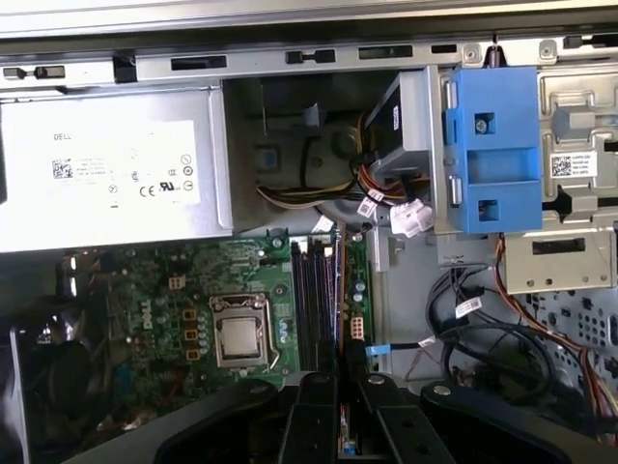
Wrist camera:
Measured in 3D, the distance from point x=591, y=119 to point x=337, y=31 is 5.4 in.
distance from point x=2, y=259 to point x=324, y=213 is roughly 9.3 in
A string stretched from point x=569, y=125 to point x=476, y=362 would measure 9.4 in.
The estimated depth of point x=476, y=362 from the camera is 14.0 in.
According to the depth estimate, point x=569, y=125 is 7.6 in from the camera.
